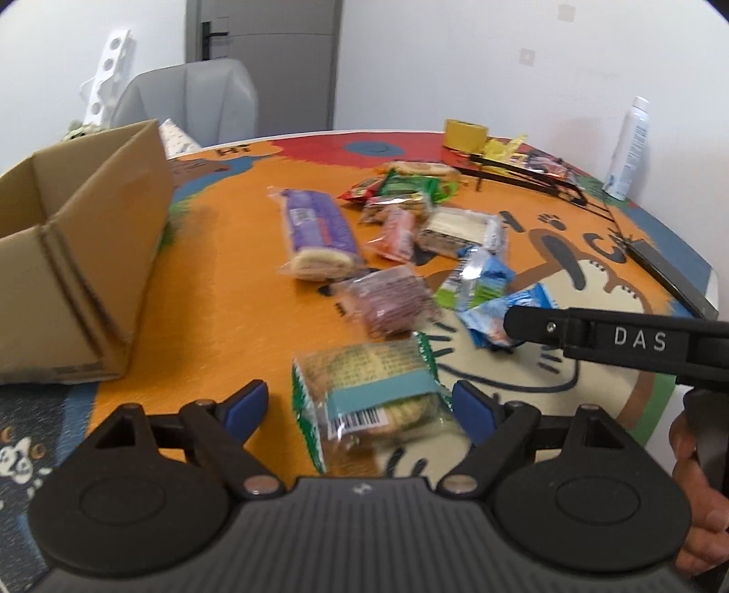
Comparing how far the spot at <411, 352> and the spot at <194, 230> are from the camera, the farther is the spot at <194, 230>.
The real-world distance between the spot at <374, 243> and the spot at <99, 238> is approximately 18 centimetres.
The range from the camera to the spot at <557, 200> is 43 centimetres.
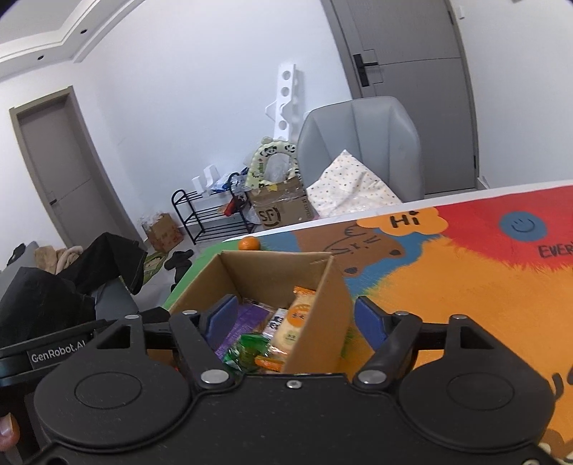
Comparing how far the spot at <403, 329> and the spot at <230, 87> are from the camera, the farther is the spot at <230, 87>.
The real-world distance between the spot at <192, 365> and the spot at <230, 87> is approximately 205 centimetres.
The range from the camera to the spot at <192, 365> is 6 centimetres.
